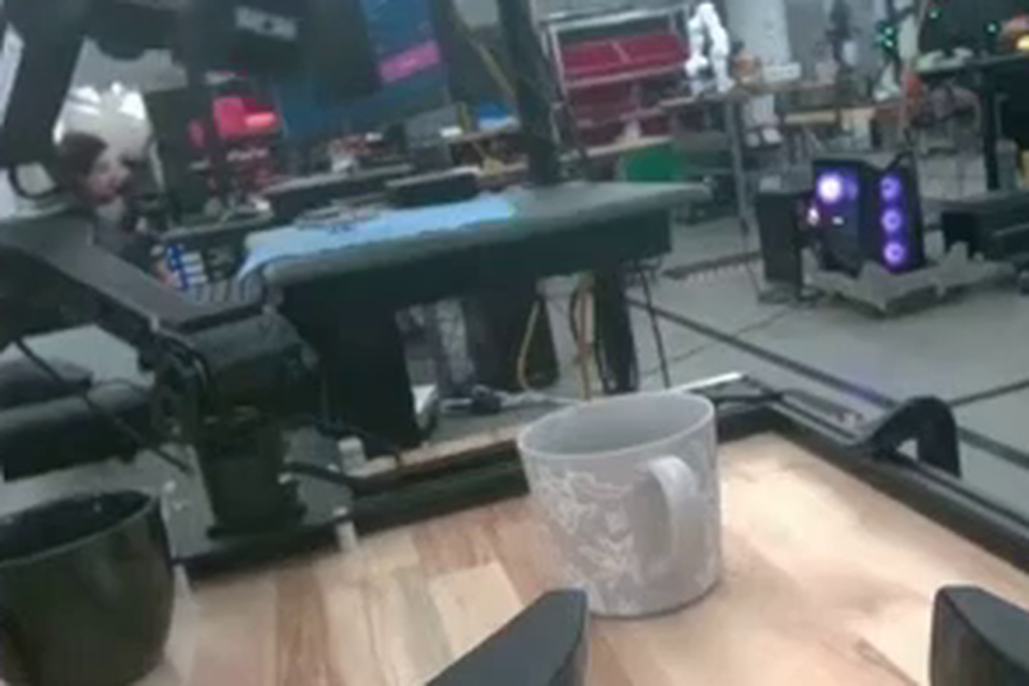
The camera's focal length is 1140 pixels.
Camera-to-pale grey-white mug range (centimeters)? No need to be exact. around 54 cm
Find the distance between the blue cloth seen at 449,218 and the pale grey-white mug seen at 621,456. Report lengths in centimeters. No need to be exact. around 75 cm
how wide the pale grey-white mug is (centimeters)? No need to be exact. around 9 cm
